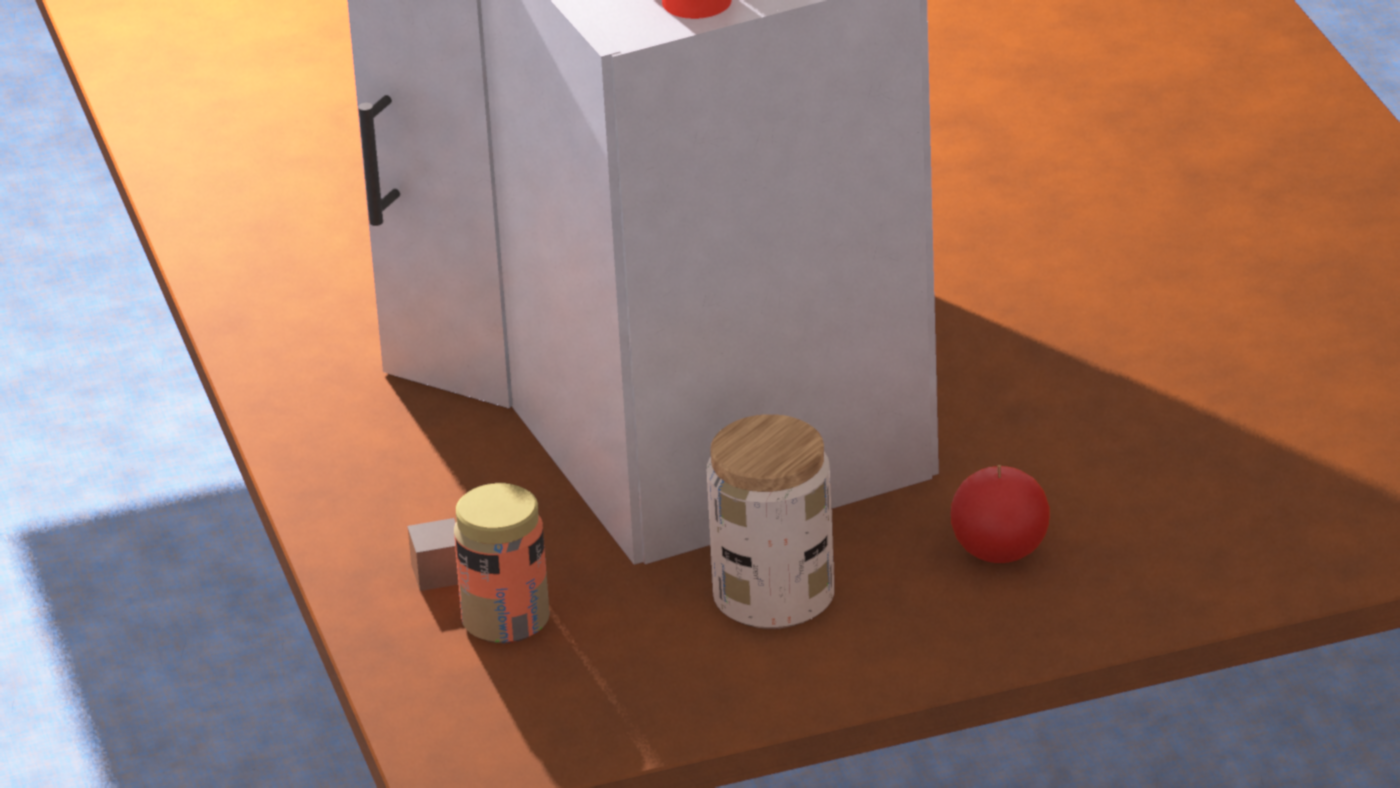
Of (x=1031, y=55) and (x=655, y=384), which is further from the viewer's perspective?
(x=1031, y=55)

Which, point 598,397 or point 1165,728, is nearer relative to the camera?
point 598,397

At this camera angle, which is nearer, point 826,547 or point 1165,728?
point 826,547

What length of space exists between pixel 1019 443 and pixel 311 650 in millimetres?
1370

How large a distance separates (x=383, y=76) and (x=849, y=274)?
1.324 feet

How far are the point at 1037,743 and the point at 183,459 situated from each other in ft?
3.393

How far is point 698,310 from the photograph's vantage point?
12.303 ft

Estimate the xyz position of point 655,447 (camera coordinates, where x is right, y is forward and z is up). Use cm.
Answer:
(-3.3, 379.7, -4.0)

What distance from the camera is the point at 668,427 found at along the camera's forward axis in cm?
379.3

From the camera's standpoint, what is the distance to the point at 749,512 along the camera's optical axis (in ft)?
12.176

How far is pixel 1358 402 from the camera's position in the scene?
398.6cm

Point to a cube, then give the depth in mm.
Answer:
[433, 554], 3819 mm

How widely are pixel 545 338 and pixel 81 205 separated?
81.82 inches

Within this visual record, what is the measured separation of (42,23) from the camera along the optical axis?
6249 mm

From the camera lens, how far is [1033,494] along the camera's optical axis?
3800mm

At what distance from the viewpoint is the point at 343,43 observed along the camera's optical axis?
4.528 m

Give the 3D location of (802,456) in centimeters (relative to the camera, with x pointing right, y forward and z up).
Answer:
(7.4, 371.5, -4.5)

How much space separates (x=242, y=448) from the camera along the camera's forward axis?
4003 millimetres
